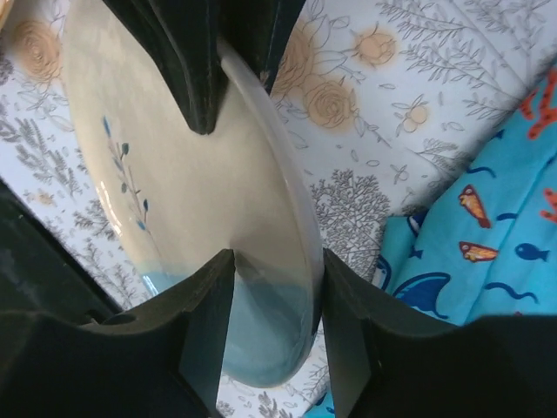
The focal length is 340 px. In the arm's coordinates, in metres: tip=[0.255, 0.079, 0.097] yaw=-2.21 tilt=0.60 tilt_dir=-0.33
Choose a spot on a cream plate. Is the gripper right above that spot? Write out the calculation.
Cream plate: at (184, 195)
Going straight down, the gripper lands at: (275, 256)
Error right in the image ≈ -0.049 m
Error up in the image ≈ 0.021 m
Image right, in the arm's axes = (cos(yaw), sin(yaw)) = (cos(-2.21), sin(-2.21)) = (-0.597, -0.803)
Image up, in the arm's axes = (-sin(yaw), cos(yaw)) = (0.803, -0.597)
Move = error right * image right + error up * image up = -0.049 * (-0.597, -0.803) + 0.021 * (0.803, -0.597) = (0.046, 0.027) m
New position = tip + move = (0.255, 0.079) + (0.046, 0.027) = (0.301, 0.106) m
Distance to move = sqrt(0.046^2 + 0.027^2) = 0.053 m
Lined up (within 0.02 m)? 0.053 >= 0.02, so no
